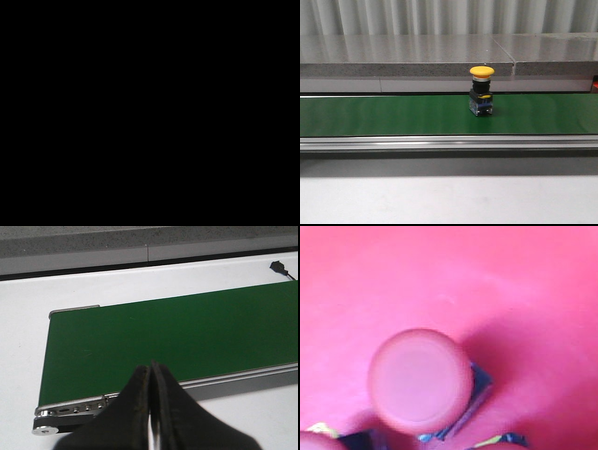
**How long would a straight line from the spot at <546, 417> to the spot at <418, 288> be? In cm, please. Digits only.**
9.2

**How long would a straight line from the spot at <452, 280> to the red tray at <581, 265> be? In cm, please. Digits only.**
6.5

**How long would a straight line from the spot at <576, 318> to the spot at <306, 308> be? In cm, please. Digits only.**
14.0

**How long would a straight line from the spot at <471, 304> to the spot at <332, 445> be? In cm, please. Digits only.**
11.0

